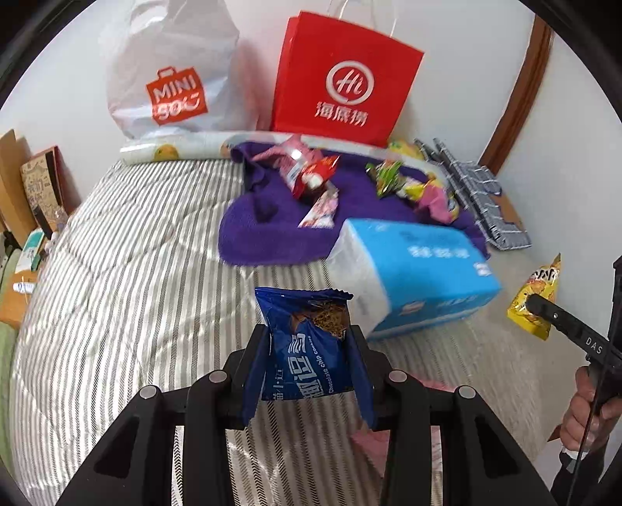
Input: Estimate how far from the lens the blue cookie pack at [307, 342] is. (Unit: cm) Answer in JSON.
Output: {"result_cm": 11.0}
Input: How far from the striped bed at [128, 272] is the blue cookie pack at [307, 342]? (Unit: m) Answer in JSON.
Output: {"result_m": 0.176}
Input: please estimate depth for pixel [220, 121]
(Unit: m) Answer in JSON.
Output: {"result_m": 0.304}
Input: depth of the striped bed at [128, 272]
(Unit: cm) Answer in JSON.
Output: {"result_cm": 17.3}
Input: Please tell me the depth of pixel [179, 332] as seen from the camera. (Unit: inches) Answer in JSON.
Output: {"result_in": 6.0}
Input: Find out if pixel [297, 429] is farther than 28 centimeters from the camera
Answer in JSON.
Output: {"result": false}
